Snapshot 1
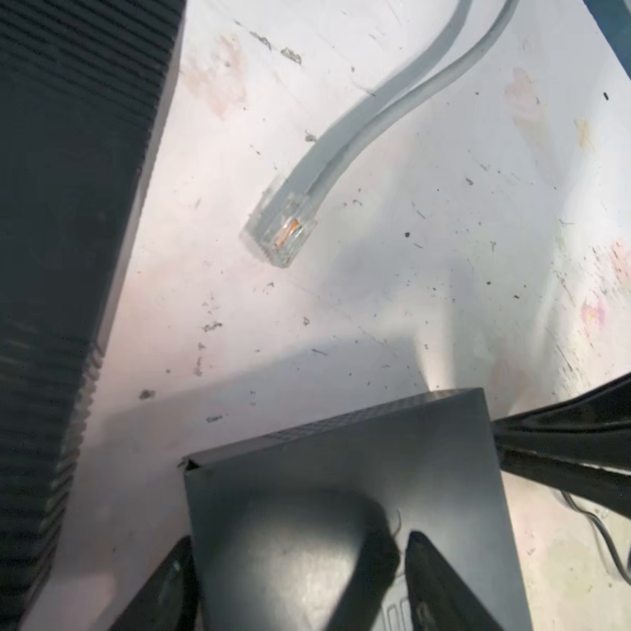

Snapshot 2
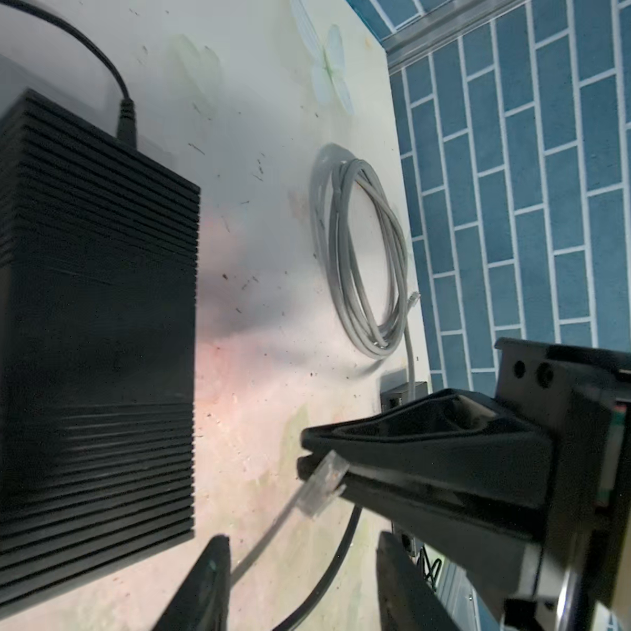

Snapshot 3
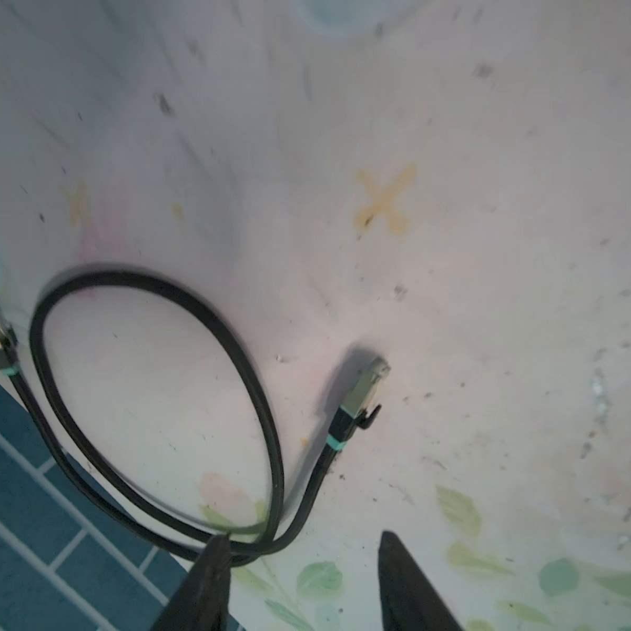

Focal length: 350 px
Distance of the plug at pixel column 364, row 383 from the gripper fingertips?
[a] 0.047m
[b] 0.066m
[b]
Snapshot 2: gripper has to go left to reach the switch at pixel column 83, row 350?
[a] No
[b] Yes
[b]
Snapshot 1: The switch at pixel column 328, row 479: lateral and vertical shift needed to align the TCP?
Right 0.008m, up 0.019m.
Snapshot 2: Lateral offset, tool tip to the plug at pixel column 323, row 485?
Right 0.008m.
